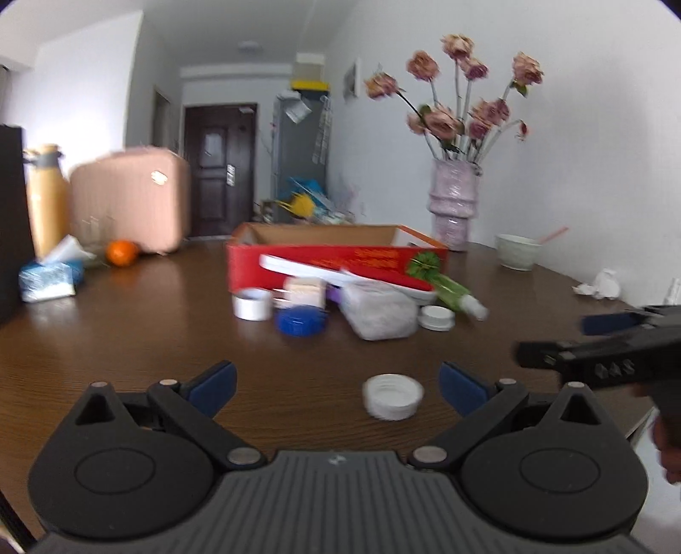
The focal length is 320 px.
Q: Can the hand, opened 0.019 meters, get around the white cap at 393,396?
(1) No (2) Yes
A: (1)
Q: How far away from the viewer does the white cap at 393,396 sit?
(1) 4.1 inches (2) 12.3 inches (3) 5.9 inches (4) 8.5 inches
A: (4)
